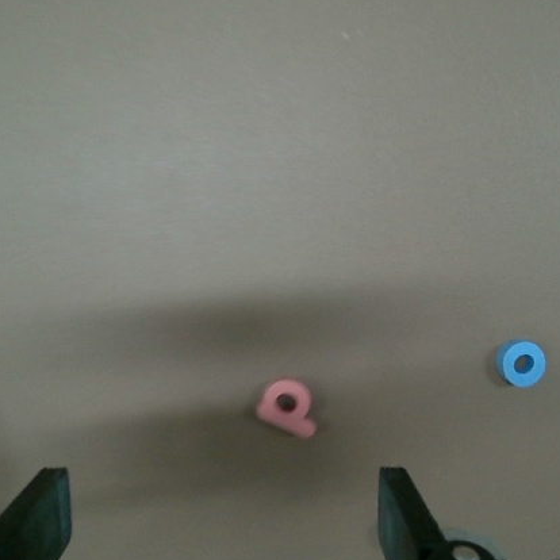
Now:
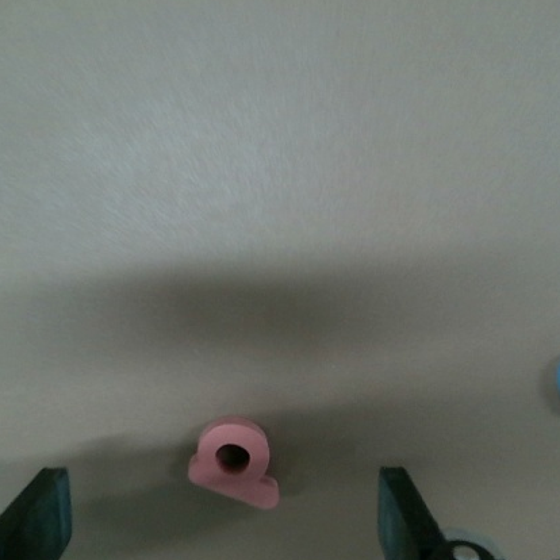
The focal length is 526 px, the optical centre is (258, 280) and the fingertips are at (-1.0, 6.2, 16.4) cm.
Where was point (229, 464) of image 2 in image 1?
[284, 406]
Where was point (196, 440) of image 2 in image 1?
[263, 391]
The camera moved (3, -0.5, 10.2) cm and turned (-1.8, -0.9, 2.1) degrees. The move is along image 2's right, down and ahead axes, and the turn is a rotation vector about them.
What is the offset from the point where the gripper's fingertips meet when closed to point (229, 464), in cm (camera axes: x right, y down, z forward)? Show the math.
Same point in image 1: (284, 406)
Lens distortion: small
Corrected for the turn = (284, 406) rotated by (1.8, 0.9, -2.1) degrees = (296, 388)
Parallax in y = 388 − 464 = -76 px
Pixels from centre = 388 − 280 = 108 px
Depth = (focal length × move down − pixels from centre × move ahead) ÷ parallax = (526 × (-0.5) − 108 × 10.2) ÷ (-76) = (-263 − 1101.6) ÷ (-76) = -1364.6 ÷ (-76) = 18.0 cm
Right of the camera = (x − centre x) × depth ÷ focal length = (229 − 258) × 18.0 ÷ 526 = -1.0 cm
Down from the camera = (y − centre y) × depth ÷ focal length = (464 − 280) × 18.0 ÷ 526 = 6.3 cm
From the fingertips = (right, down, depth) − fingertips = (-1.0, 6.3, 18.0) − (-1.0, 6.2, 16.4) = (0.0, 0.1, 1.6) cm
If I closed now, would that point be between the fingertips? maybe
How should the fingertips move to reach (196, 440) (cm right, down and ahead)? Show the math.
Same point in image 1: (263, 391)
Lens distortion: small
Corrected for the turn = (263, 391) rotated by (1.8, 0.9, -2.1) degrees = (275, 373)
Parallax in x = 275 − 196 = 79 px
Pixels from centre = 275 − 258 = 17 px
Depth = (focal length × move right − pixels from centre × move ahead) ÷ parallax = (526 × 3 − 17 × 10.2) ÷ 79 = (1578 − 173.4) ÷ 79 = 1404.6 ÷ 79 = 17.8 cm
Right of the camera = (x − centre x) × depth ÷ focal length = (196 − 258) × 17.8 ÷ 526 = -2.1 cm
Down from the camera = (y − centre y) × depth ÷ focal length = (440 − 280) × 17.8 ÷ 526 = 5.4 cm
From the fingertips = (right, down, depth) − fingertips = (-2.1, 5.4, 17.8) − (-1.0, 6.2, 16.4) = (-1.1, -0.8, 1.4) cm
If I closed now, would that point be between the fingertips? maybe
